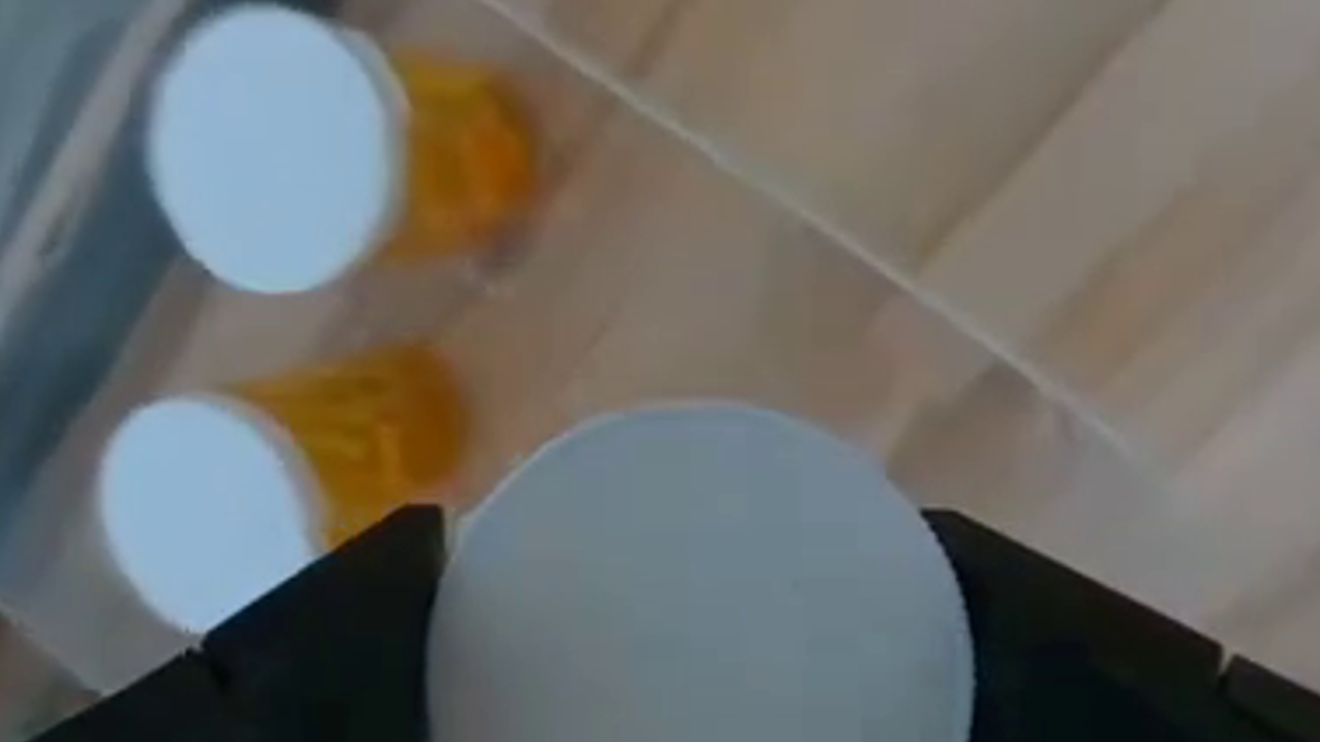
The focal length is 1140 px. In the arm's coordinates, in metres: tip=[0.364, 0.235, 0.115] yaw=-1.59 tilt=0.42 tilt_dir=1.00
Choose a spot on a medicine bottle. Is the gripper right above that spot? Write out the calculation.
Medicine bottle: at (691, 656)
Going straight down, the gripper lands at: (690, 576)
Gap right in the image: about 0.006 m
Gap up in the image: about 0.000 m
Image right, in the arm's axes = (cos(yaw), sin(yaw)) = (cos(-1.59), sin(-1.59)) = (-0.019, -1.000)
Image up, in the arm's axes = (-sin(yaw), cos(yaw)) = (1.000, -0.019)
Move = gap right * image right + gap up * image up = 0.006 * (-0.019, -1.000) + 0.000 * (1.000, -0.019) = (0.000, -0.006) m
Goal = tip + move = (0.364, 0.235) + (0.000, -0.006) = (0.364, 0.229) m
Length of the move = sqrt(0.000^2 + (-0.006)^2) = 0.006 m
Lined up (within 0.02 m)? 0.006 < 0.02, so yes
